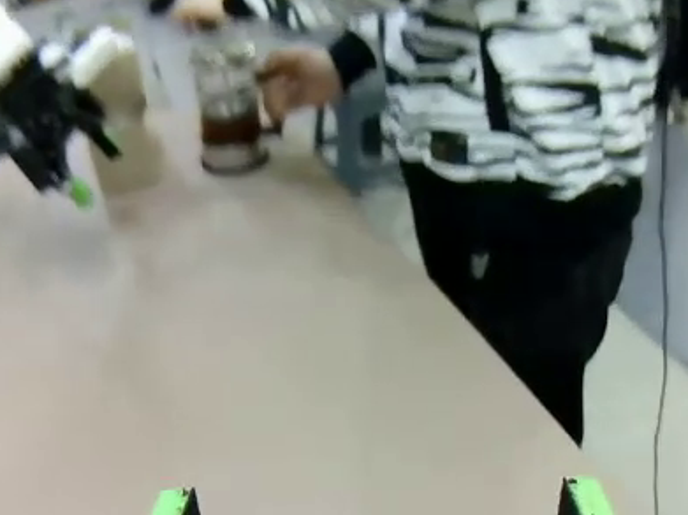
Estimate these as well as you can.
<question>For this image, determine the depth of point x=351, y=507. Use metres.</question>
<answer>0.47 meters</answer>
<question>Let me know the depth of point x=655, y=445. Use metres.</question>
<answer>1.55 meters</answer>
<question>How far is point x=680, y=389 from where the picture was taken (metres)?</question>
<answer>1.72 meters</answer>
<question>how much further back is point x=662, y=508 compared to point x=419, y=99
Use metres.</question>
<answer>0.72 meters</answer>
